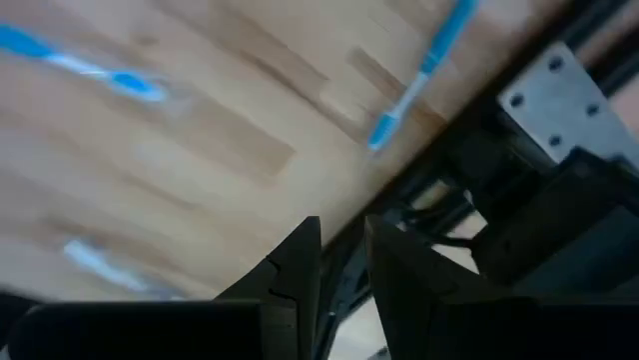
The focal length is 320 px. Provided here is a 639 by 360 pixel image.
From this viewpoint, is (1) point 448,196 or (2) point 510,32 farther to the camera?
(1) point 448,196

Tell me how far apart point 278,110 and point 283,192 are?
0.072 meters

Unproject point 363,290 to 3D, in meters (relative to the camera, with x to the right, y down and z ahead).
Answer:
(0.041, 0.101, 0.291)

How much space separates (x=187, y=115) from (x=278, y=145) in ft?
0.224

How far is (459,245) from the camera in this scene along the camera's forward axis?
278mm

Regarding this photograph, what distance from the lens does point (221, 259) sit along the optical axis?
31.0 cm

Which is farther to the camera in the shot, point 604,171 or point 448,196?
point 448,196

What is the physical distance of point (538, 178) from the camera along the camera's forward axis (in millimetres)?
187

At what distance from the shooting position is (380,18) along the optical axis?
208 millimetres

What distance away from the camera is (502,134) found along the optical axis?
21.4 centimetres

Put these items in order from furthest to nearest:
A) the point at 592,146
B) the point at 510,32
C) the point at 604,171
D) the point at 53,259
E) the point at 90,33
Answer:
the point at 53,259 > the point at 592,146 > the point at 510,32 > the point at 90,33 > the point at 604,171

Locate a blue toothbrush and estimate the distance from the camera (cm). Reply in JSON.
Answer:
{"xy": [424, 70], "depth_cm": 22.5}

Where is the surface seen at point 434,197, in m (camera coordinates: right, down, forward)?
(0.099, 0.017, 0.277)

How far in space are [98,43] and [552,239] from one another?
271 millimetres

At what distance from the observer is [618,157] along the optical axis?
0.255 metres

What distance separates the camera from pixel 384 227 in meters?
0.094

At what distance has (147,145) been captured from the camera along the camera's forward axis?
0.240 m

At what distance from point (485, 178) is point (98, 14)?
257 mm
